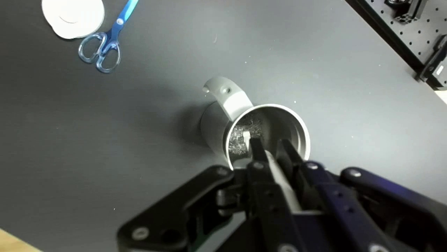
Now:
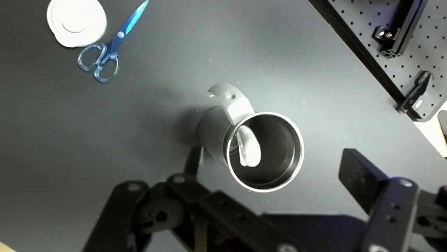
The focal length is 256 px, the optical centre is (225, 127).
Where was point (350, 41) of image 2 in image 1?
[361, 9]
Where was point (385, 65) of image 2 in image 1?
[400, 32]
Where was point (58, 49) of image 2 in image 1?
[57, 42]
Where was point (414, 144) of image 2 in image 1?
[436, 115]
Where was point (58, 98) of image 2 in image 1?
[62, 92]
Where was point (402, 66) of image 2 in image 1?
[419, 32]
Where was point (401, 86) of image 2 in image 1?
[418, 53]
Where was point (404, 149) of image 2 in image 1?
[426, 121]
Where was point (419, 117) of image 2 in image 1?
[440, 86]
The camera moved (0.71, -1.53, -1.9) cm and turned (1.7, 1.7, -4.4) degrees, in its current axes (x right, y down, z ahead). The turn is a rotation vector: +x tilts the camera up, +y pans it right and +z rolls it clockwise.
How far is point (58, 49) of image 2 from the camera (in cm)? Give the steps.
In image 1: (57, 42)
Lens distortion: small
Corrected for the turn = (57, 42) rotated by (-1.7, -1.7, 4.4) degrees = (55, 36)
Parallax in y = 36 - 49 = -13 px
Pixels from centre = 36 - 127 = -91 px
Depth = (focal length * move down - pixels from centre * move ahead) / parallax = (256 * (-1.53) - (-91) * (-1.9)) / (-13) = (-391.68 - 172.9) / (-13) = -564.58 / (-13) = 43.4 cm
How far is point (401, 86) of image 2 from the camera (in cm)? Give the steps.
In image 1: (418, 53)
Lens distortion: small
Corrected for the turn = (418, 53) rotated by (-1.7, -1.7, 4.4) degrees = (410, 77)
Parallax in x = 410 - 401 = 9 px, too small to triangulate
Estimated depth ≈ 56.4 cm
